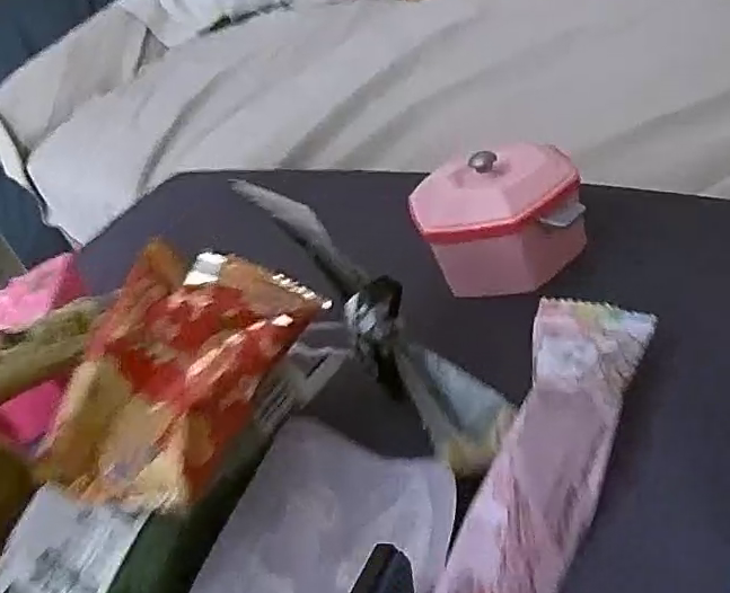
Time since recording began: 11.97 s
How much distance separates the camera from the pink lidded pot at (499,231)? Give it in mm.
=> 246 mm
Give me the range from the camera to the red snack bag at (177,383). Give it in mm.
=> 201 mm
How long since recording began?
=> 11.97 s
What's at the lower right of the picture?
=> a long pale pink packet
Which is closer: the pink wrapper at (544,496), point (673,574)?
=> Point (673,574)
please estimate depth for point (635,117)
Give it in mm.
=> 403 mm
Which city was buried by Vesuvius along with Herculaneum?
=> Pompeii was buried by the eruption of Vesuvius in AD 79.
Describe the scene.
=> A dark table holds a pink lidded container, an orange-red packet, a pale pink packet and some other cluttered items. Behind the table is a wrinkled, pale fabric surface. Parts of the picture are blurry.
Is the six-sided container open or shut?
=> shut
